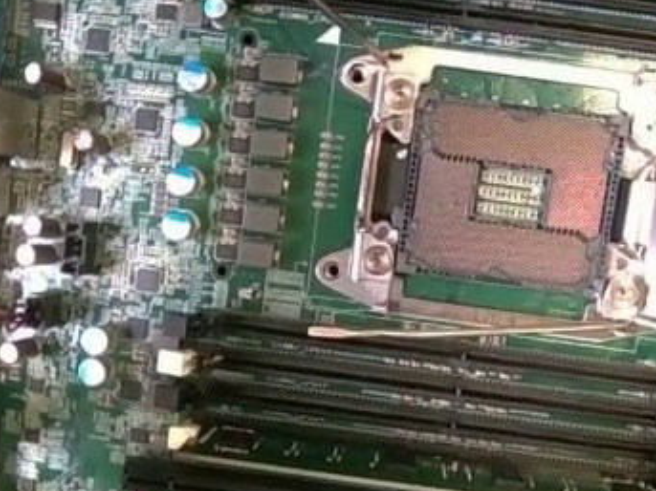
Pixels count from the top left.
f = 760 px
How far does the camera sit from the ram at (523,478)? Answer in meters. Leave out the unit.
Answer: 0.202
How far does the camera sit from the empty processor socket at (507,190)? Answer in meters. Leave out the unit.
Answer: 0.213
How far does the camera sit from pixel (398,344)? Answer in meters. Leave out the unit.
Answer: 0.214
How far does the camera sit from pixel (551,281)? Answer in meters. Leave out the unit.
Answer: 0.211
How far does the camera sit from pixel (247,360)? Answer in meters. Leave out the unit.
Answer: 0.217
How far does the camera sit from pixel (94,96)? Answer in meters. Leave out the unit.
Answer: 0.225
